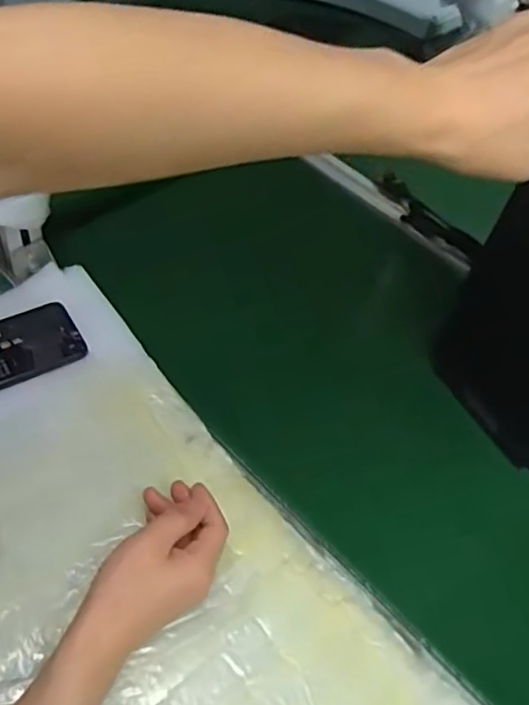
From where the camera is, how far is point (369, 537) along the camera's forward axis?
830mm

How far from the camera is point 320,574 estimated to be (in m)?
0.53

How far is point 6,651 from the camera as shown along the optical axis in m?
0.46

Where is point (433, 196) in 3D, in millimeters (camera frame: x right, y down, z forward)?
(261, -240, 1028)

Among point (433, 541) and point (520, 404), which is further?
point (433, 541)

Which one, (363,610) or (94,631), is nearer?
(94,631)

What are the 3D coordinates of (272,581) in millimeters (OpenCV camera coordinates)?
(7, 184, 516)

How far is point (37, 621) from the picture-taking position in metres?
0.47

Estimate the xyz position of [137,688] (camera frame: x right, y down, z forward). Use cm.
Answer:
(-9.1, 24.2, 45.7)

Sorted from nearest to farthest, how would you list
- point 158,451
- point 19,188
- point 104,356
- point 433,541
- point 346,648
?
1. point 19,188
2. point 346,648
3. point 158,451
4. point 104,356
5. point 433,541

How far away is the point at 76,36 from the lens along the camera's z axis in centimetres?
25.4

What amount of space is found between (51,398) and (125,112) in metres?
0.38

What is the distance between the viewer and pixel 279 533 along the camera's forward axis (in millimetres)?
543

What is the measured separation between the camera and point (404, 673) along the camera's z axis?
0.49m

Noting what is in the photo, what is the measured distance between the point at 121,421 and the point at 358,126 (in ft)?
1.18

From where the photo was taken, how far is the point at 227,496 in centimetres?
55.9

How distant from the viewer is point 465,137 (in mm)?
358

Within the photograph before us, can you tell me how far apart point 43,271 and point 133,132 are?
43.7 centimetres

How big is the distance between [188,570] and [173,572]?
0.038 ft

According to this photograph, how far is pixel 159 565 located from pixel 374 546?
44.7cm

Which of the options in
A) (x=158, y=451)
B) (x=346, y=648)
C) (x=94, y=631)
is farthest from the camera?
(x=158, y=451)

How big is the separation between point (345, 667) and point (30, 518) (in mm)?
275
